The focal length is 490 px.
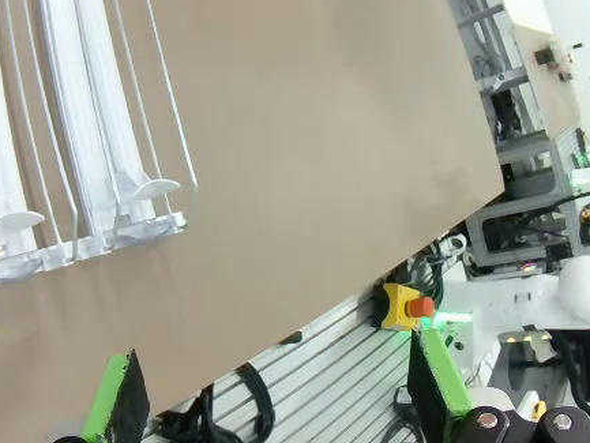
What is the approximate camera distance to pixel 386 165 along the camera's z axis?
74.4cm

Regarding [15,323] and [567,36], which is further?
[567,36]

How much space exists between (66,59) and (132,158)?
112 millimetres

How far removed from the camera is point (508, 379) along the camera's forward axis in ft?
11.39

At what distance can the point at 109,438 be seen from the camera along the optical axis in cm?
9.9

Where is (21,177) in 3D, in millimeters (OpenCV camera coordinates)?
(-222, -35, 356)

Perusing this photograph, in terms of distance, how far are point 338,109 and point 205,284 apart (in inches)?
13.21

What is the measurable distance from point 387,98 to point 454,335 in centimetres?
52.6

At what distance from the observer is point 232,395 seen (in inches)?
25.44

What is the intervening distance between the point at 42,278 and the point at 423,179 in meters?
0.64

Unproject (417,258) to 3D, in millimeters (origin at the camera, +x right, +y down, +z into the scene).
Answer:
(259, 77, 1016)

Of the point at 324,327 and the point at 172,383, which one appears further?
the point at 324,327

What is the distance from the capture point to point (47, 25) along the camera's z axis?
0.38 metres

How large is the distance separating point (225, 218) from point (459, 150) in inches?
24.73

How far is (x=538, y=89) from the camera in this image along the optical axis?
8.208ft

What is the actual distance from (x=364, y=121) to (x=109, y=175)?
425 millimetres

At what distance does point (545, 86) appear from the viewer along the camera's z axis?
2636 mm

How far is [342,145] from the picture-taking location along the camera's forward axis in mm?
673

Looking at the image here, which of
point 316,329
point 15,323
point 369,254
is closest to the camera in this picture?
point 15,323

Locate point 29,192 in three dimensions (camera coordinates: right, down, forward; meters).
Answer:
(-0.215, -0.023, 0.360)

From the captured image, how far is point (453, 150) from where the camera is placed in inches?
36.84

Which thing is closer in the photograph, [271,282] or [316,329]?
[271,282]

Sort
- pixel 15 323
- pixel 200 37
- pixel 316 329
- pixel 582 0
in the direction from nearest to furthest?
pixel 15 323, pixel 200 37, pixel 316 329, pixel 582 0
